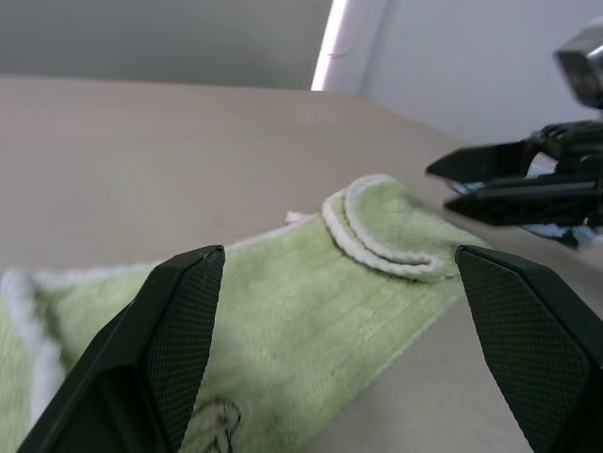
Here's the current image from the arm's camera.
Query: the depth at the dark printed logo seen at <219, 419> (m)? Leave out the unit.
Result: 0.147
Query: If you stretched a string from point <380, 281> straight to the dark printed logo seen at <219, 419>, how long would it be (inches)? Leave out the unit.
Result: 5.3
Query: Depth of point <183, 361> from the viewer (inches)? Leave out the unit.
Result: 2.9
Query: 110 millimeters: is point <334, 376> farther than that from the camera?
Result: Yes
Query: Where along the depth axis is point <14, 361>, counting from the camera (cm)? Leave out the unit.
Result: 14.8
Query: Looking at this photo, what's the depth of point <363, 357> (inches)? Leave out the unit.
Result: 7.6
